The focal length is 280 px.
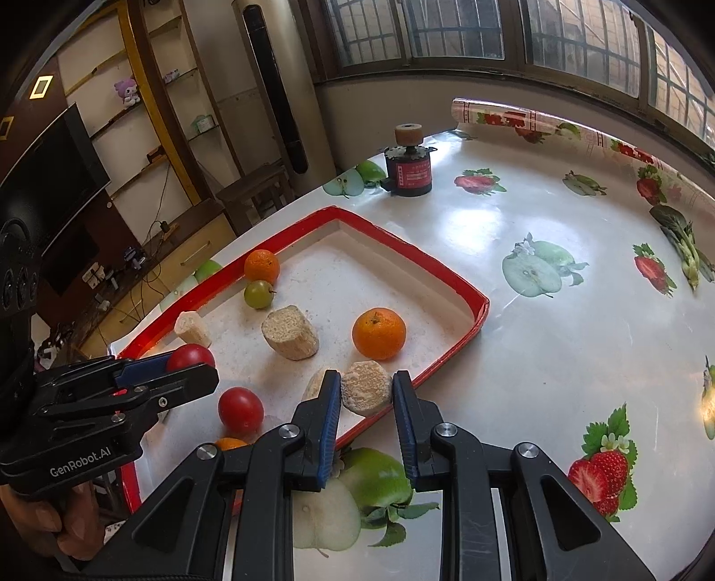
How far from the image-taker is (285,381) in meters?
0.189

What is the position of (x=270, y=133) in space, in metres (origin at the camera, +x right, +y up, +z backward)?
(-0.708, 1.308, -1.681)

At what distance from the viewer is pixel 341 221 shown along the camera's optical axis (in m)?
0.289

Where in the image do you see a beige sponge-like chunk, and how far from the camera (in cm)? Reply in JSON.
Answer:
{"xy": [365, 387], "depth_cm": 11.3}

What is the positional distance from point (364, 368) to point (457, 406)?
0.275ft

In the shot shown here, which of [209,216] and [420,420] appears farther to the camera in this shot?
[209,216]

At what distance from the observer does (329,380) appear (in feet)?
0.354

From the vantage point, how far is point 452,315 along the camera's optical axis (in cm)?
20.3

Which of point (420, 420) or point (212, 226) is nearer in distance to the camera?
point (420, 420)

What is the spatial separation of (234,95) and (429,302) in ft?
7.152

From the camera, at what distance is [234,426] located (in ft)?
0.498

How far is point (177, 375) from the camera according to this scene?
0.116 metres

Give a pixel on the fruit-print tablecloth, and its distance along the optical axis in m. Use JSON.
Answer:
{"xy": [536, 313], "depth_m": 0.192}

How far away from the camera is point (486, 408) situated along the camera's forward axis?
15.7 centimetres

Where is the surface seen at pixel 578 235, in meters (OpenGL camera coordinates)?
(0.244, 0.082, -0.236)

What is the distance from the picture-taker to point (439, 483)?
66 mm

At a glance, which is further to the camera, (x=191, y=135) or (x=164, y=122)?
(x=191, y=135)

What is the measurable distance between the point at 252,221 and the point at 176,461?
6.010ft

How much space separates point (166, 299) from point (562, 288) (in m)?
0.415
